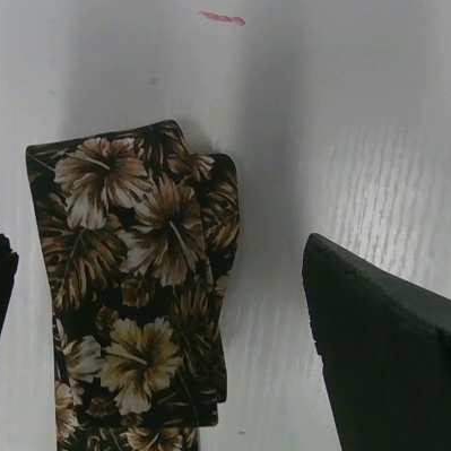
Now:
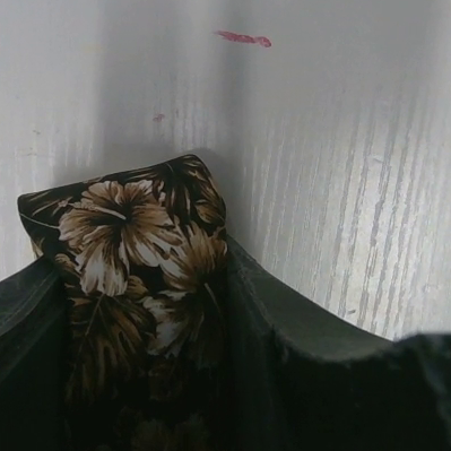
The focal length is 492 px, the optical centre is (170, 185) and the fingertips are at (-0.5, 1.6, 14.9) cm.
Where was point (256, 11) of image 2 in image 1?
out of view
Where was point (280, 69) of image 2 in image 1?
[253, 44]
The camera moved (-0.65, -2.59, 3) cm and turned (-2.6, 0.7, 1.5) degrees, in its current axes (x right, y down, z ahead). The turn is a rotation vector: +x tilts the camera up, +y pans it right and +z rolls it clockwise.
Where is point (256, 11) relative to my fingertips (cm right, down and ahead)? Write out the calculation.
Match in image 1: out of view, so can't triangulate
Depth by eye ≈ 14.2 cm
Right of the camera = (x − centre x) × depth ÷ focal length = (256 − 170) × 14.2 ÷ 492 = 2.5 cm
Down from the camera = (y − centre y) × depth ÷ focal length = (11 − 185) × 14.2 ÷ 492 = -5.0 cm
From the fingertips = (right, down, depth) − fingertips = (2.5, -5.0, 14.2) − (-0.5, 1.6, 14.9) = (3.0, -6.6, -0.7) cm
Between the fingers? no
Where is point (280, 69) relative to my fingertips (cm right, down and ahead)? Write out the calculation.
Match in image 1: (253, 44)
Lens distortion: small
Corrected for the turn = (253, 44) rotated by (2.6, -0.7, -1.5) degrees = (244, 18)
Disparity in y = 18 − 69 = -51 px
Pixels from centre = 18 − 185 = -167 px
Depth = (focal length × move down − pixels from centre × move ahead) ÷ disparity = (492 × (-2.59) − (-167) × 3) ÷ (-51) = (-1274.28 − (-501)) ÷ (-51) = -773.28 ÷ (-51) = 15.2 cm
Right of the camera = (x − centre x) × depth ÷ focal length = (280 − 170) × 15.2 ÷ 492 = 3.4 cm
Down from the camera = (y − centre y) × depth ÷ focal length = (69 − 185) × 15.2 ÷ 492 = -3.6 cm
From the fingertips = (right, down, depth) − fingertips = (3.4, -3.6, 15.2) − (-0.5, 1.6, 14.9) = (3.9, -5.2, 0.3) cm
Between the fingers? no
